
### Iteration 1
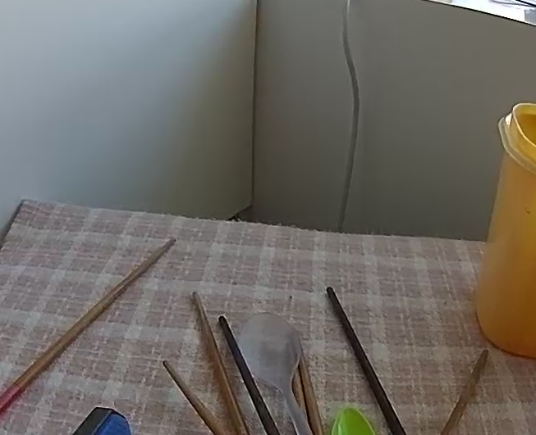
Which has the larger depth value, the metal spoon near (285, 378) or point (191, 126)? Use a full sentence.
Comparing the metal spoon near (285, 378) with point (191, 126), the object at greater depth is point (191, 126).

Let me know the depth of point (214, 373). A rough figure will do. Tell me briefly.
Looking through the camera, point (214, 373) is about 0.28 metres away.

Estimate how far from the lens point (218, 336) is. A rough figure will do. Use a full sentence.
In this image, the depth of point (218, 336) is roughly 0.31 metres.


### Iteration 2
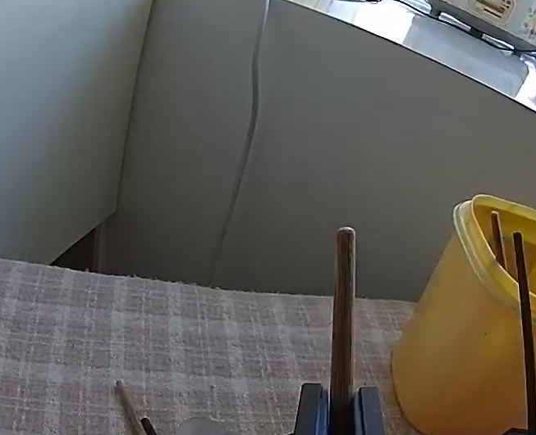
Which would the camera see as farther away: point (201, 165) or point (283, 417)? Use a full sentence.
Comparing point (283, 417) and point (201, 165), the more distant object is point (201, 165).


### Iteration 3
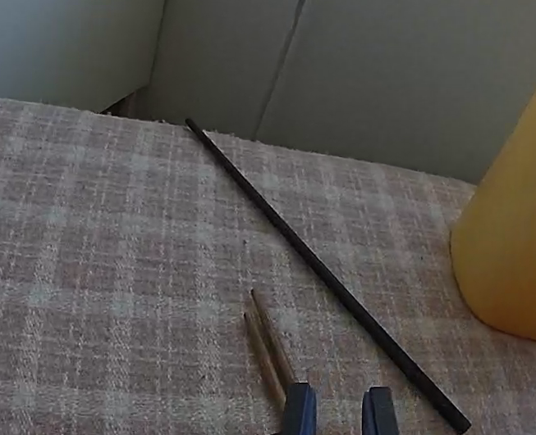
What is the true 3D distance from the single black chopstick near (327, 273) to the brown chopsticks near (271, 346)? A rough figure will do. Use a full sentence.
The segment joining the single black chopstick near (327, 273) and the brown chopsticks near (271, 346) has a length of 0.06 metres.

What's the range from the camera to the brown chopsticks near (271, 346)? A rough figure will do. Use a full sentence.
The image puts the brown chopsticks near (271, 346) at a depth of 0.22 metres.

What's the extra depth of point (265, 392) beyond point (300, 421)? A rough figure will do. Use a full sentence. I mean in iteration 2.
Behind point (300, 421), at a greater camera distance, sits point (265, 392), by 0.21 metres.

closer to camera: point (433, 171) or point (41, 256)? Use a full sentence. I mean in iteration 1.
Checking point (433, 171) against point (41, 256), the one with less depth is point (41, 256).


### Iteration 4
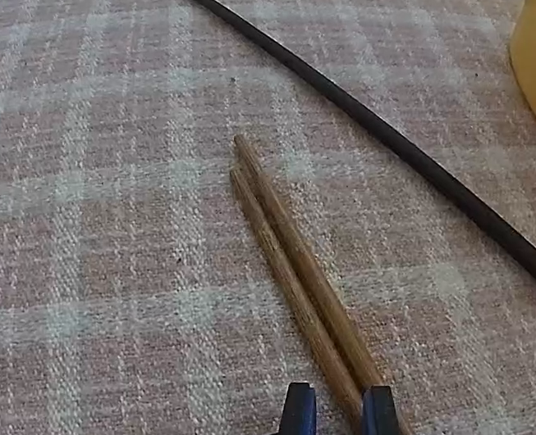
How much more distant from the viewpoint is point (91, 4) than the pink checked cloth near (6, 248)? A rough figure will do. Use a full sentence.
Point (91, 4) is more remote from the camera than the pink checked cloth near (6, 248) by 0.07 metres.

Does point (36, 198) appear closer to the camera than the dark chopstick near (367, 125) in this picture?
Yes.

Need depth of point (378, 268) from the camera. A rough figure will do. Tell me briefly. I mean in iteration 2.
From the lens, point (378, 268) is about 0.52 metres away.

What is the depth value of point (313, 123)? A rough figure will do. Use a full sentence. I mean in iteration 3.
Seen from the camera, point (313, 123) lies at a depth of 0.51 metres.

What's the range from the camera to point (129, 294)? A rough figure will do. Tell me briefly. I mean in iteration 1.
The z-distance from the camera to point (129, 294) is 0.34 metres.

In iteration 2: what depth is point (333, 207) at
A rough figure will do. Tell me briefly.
The distance between the lens and point (333, 207) is 0.52 metres.

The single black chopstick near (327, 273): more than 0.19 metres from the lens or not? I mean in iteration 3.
Yes.

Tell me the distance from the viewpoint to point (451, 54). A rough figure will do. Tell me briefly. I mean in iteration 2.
Along the camera's viewing axis, point (451, 54) is 0.49 metres out.

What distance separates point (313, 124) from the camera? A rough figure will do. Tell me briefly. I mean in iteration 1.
The distance between the lens and point (313, 124) is 0.60 metres.

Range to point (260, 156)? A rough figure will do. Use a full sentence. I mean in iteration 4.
Seen from the camera, point (260, 156) lies at a depth of 0.17 metres.

